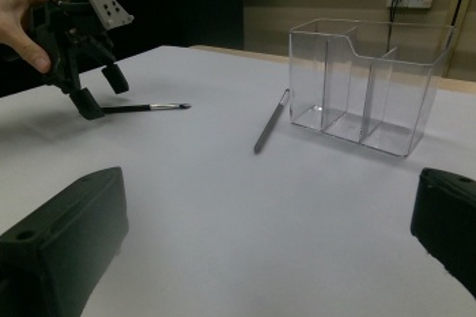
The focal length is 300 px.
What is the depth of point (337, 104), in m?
0.28
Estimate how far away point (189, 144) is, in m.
0.32
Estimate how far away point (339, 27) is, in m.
0.30
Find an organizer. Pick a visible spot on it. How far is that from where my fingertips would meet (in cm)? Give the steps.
Where the fingertips would meet: pixel (264, 174), depth ~ 11.2 cm
Organizer: pixel (367, 65), depth ~ 24.6 cm
Ahead = object depth - fingertip depth = 24.6 - 11.2 = 13.4 cm
Right of the fingertips ~ 9.7 cm
Down from the fingertips ~ -8.3 cm
Distance = sqrt(ahead**2 + right**2 + down**2) = sqrt(13.4**2 + 9.7**2 + (-8.3)**2) = 18.5 cm
